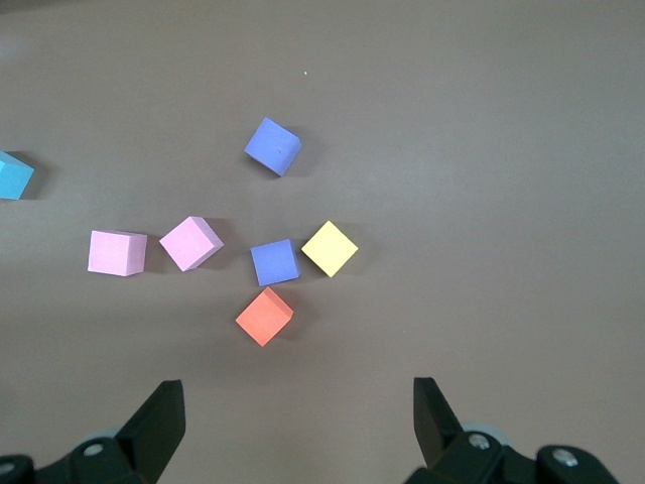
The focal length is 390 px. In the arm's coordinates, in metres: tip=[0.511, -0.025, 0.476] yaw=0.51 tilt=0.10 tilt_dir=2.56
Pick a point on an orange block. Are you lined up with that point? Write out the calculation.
Orange block: at (267, 315)
Going straight down, the gripper lands at: (328, 276)
Gap right in the image ≈ -0.093 m
Gap up in the image ≈ -0.058 m
Image right, in the arm's axes = (cos(yaw), sin(yaw)) = (cos(0.51), sin(0.51)) = (0.873, 0.488)
Image up, in the arm's axes = (-sin(yaw), cos(yaw)) = (-0.488, 0.873)
Move = gap right × image right + gap up × image up = -0.093 × (0.873, 0.488) + (-0.058) × (-0.488, 0.873) = (-0.053, -0.096) m
Goal = tip + move = (0.511, -0.025) + (-0.053, -0.096) = (0.458, -0.121) m
Length of the move = √((-0.053)² + (-0.096)²) = 0.110 m
Lined up (within 0.02 m)? 0.110 ≥ 0.02, so no
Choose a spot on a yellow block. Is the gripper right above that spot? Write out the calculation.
Yellow block: at (330, 249)
Going straight down, the gripper lands at: (328, 276)
Gap right in the image ≈ 0.003 m
Gap up in the image ≈ 0.040 m
Image right, in the arm's axes = (cos(yaw), sin(yaw)) = (cos(0.51), sin(0.51)) = (0.873, 0.488)
Image up, in the arm's axes = (-sin(yaw), cos(yaw)) = (-0.488, 0.873)
Move = gap right × image right + gap up × image up = 0.003 × (0.873, 0.488) + 0.040 × (-0.488, 0.873) = (-0.017, 0.036) m
Goal = tip + move = (0.511, -0.025) + (-0.017, 0.036) = (0.494, 0.011) m
Length of the move = √((-0.017)² + 0.036²) = 0.040 m
Lined up (within 0.02 m)? 0.040 ≥ 0.02, so no
